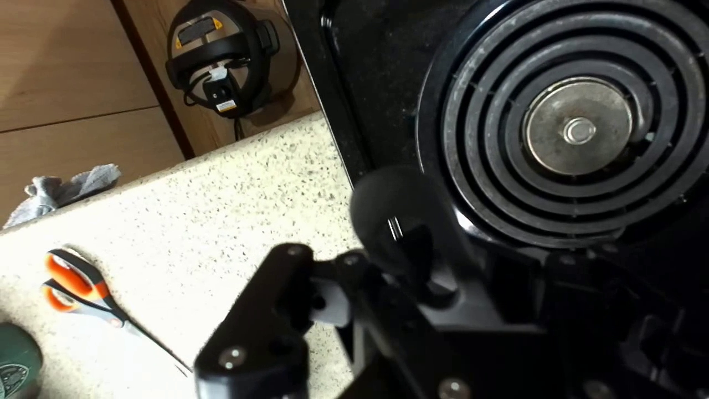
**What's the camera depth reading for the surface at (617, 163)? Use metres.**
0.234 m

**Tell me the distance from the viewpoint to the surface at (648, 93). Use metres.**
0.217 m

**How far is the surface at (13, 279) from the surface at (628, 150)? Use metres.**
0.653 m

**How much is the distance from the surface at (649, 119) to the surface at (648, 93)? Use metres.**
0.014 m

